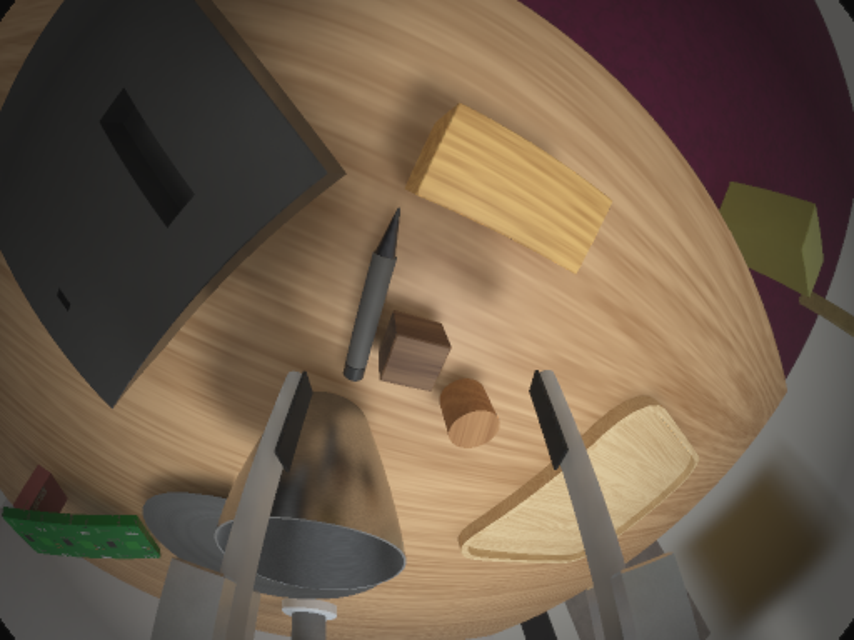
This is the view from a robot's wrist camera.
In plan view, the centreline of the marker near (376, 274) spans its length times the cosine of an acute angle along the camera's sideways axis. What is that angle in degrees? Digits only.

72

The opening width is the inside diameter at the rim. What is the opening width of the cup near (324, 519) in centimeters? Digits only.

8

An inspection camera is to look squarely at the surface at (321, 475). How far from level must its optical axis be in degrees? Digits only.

6

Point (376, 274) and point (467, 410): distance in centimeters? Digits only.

8

